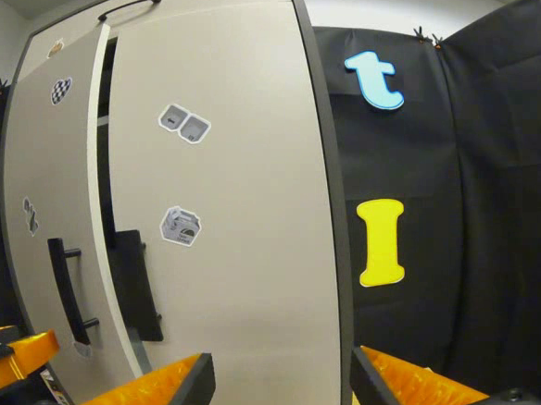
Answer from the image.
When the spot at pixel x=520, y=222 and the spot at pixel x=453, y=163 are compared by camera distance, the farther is the spot at pixel x=453, y=163.
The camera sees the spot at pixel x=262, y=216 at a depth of 0.31 m.
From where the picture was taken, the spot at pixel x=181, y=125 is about 0.31 m away.
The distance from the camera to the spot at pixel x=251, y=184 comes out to 0.31 m.
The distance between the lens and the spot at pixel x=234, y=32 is 0.32 m.
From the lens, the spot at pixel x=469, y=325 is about 0.85 m away.
